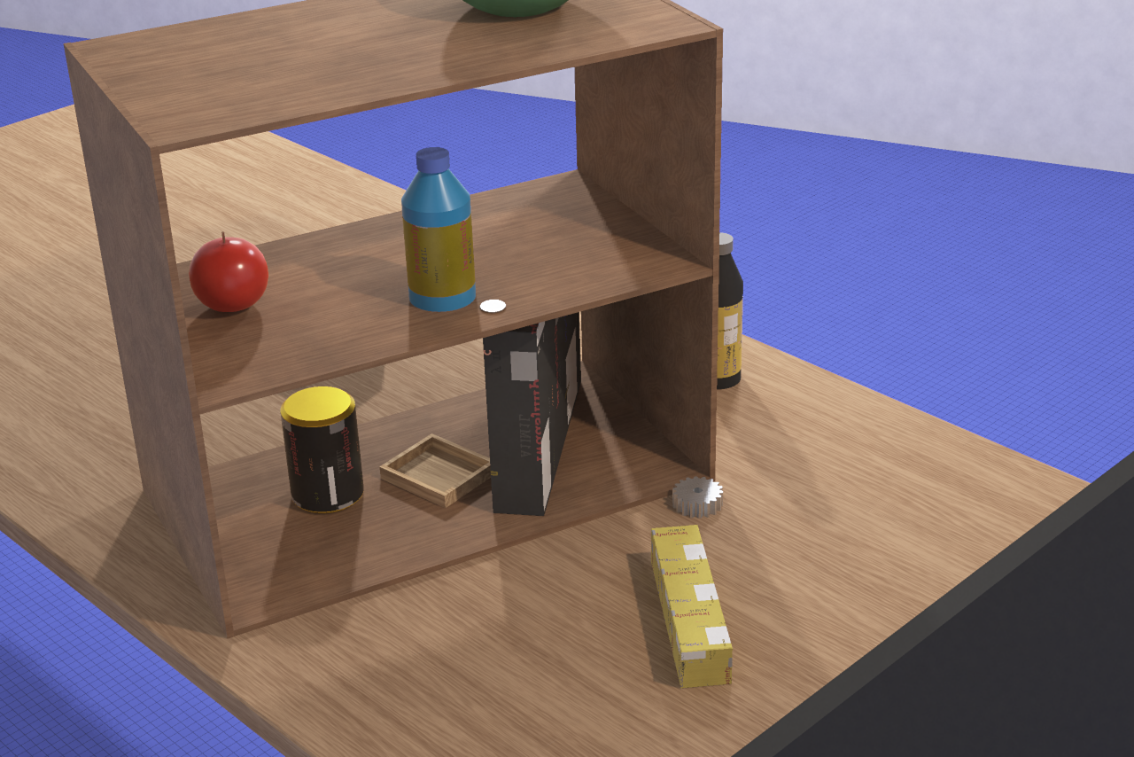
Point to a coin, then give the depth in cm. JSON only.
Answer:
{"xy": [493, 306], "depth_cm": 163.6}

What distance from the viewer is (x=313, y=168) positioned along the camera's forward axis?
2549 mm

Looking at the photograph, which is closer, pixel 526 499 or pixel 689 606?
pixel 689 606

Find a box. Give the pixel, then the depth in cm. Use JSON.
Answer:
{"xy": [691, 607], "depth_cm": 157.1}

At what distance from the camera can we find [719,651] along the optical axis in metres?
1.52

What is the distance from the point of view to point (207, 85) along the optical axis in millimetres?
1488

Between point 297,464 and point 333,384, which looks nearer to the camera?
point 297,464

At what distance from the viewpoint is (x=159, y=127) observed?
1.41 metres

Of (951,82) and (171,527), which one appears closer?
(171,527)

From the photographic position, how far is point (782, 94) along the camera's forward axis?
4.85m

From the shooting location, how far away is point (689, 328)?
1768mm

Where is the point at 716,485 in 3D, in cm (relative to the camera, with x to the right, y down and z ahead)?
(15.1, 10.8, 178.1)

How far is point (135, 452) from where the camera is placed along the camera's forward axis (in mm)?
1898

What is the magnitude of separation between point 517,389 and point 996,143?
10.735 feet

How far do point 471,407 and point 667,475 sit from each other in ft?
0.84

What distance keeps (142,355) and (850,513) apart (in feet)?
2.32

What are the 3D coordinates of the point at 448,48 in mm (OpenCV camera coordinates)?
(-104, -291, 1551)

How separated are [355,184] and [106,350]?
529mm

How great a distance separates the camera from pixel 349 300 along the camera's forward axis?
1658 mm
